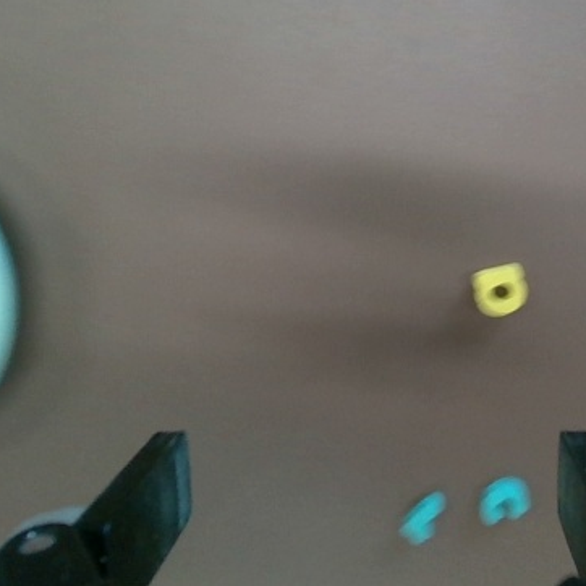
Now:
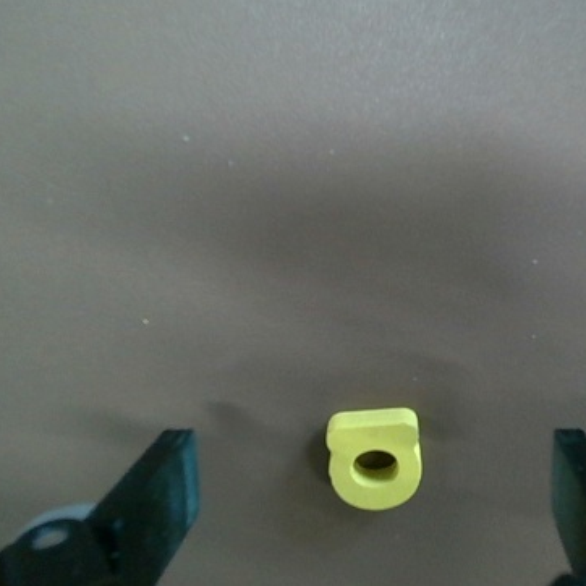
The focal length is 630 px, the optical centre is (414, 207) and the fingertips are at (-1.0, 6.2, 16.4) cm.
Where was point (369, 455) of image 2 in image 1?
[497, 288]
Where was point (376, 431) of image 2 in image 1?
[500, 276]
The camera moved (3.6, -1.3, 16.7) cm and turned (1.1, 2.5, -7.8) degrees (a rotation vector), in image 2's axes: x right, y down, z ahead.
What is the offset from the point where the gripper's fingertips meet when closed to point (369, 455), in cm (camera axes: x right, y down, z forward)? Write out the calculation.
Same point in image 1: (497, 288)
Lens distortion: small
With the camera's turn undone = (497, 288) rotated by (-1.1, -2.5, 7.8) degrees = (457, 309)
Shift in y = 309 - 455 = -146 px
Pixels from centre = 309 - 207 = 102 px
Depth = (focal length * move down - pixels from centre * move ahead) / shift = (630 * (-1.3) - 102 * 16.7) / (-146) = (-819 - 1703.4) / (-146) = -2522.4 / (-146) = 17.3 cm
Right of the camera = (x - centre x) * depth / focal length = (369 - 414) * 17.3 / 630 = -1.2 cm
Down from the camera = (y - centre y) * depth / focal length = (455 - 207) * 17.3 / 630 = 6.8 cm
Offset = (right, down, depth) - fingertips = (-1.2, 6.8, 17.3) - (-1.0, 6.2, 16.4) = (-0.2, 0.6, 0.9) cm
Between the fingers? maybe
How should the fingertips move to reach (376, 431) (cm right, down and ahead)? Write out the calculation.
Same point in image 1: (500, 276)
Lens distortion: small
With the camera's turn undone = (500, 276) rotated by (-1.1, -2.5, 7.8) degrees = (461, 297)
Shift in y = 297 - 431 = -134 px
Pixels from centre = 297 - 207 = 90 px
Depth = (focal length * move down - pixels from centre * move ahead) / shift = (630 * (-1.3) - 90 * 16.7) / (-134) = (-819 - 1503) / (-134) = -2322 / (-134) = 17.3 cm
Right of the camera = (x - centre x) * depth / focal length = (376 - 414) * 17.3 / 630 = -1.0 cm
Down from the camera = (y - centre y) * depth / focal length = (431 - 207) * 17.3 / 630 = 6.2 cm
Offset = (right, down, depth) - fingertips = (-1.0, 6.2, 17.3) - (-1.0, 6.2, 16.4) = (0.0, 0.0, 0.9) cm
Between the fingers? maybe
